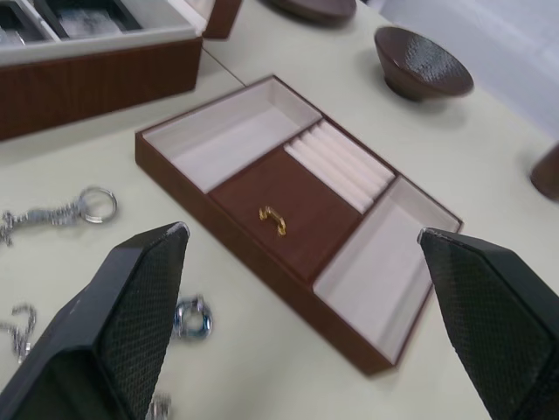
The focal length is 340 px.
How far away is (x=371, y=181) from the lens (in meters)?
0.286

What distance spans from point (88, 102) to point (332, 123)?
19.6 cm

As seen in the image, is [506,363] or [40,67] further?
[40,67]

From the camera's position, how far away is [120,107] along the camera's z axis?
26.2 cm

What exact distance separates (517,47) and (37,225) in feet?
2.904

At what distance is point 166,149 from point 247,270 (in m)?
0.109

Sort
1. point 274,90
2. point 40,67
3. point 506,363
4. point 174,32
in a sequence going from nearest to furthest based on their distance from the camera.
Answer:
point 506,363, point 40,67, point 174,32, point 274,90

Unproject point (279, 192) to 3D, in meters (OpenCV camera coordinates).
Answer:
(0.000, -0.011, 0.240)

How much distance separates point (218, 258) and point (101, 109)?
0.464 feet

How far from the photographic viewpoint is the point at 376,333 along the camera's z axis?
0.770 ft

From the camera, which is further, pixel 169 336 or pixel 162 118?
pixel 162 118

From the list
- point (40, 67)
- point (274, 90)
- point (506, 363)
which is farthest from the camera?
point (274, 90)

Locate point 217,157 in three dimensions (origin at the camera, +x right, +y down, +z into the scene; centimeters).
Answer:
(-5.0, -4.1, 28.0)

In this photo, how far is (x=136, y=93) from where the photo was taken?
0.862ft

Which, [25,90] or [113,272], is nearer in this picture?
[113,272]

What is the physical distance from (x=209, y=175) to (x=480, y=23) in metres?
0.762

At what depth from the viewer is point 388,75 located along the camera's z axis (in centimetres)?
44.0

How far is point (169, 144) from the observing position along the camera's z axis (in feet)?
0.843

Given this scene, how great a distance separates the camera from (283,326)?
21.7cm

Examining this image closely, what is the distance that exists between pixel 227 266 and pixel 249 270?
0.015 metres

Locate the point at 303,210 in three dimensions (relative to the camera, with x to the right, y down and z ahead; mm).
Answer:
(17, 1, 239)

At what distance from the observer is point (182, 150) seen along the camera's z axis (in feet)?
0.883

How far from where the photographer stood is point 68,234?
0.659 ft
